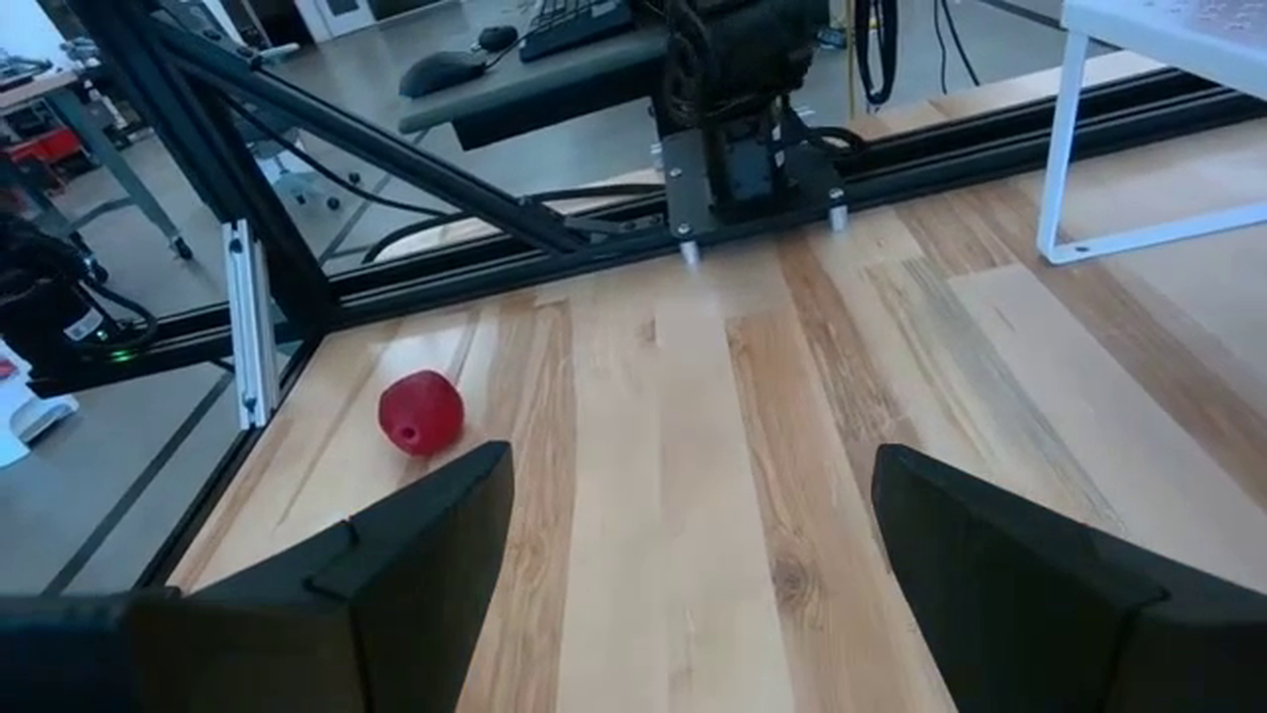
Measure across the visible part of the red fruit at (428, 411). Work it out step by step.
True span ≈ 4.5 cm
Edges: (384, 434), (460, 396)
Span in the image = √((460 − 384)² + (434 − 396)²) = 85 px
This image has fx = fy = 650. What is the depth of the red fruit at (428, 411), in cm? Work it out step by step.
Distance from the camera = focal length × true span / span in the image = 650 × 4.5 / 85 = 34.4 cm
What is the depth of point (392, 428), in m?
0.35
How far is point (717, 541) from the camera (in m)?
0.27
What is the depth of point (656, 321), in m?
0.41
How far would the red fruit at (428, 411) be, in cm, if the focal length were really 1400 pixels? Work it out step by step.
Distance from the camera = focal length × true span / span in the image = 1400 × 4.5 / 85 = 74.1 cm
